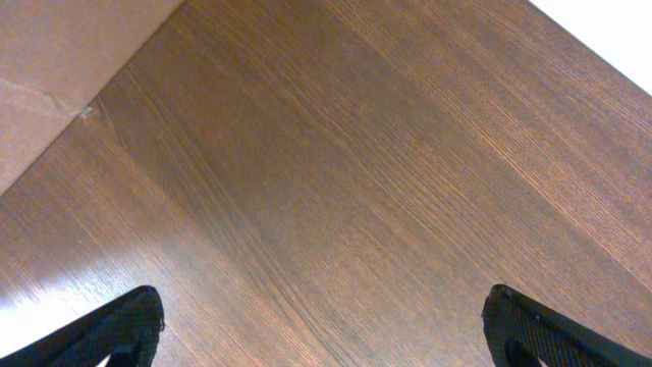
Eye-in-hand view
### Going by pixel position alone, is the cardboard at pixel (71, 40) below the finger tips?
No

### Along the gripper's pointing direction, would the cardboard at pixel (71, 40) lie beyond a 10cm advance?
Yes

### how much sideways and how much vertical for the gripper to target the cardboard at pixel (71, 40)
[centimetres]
left 25.9 and up 5.7

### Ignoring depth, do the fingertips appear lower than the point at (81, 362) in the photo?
No

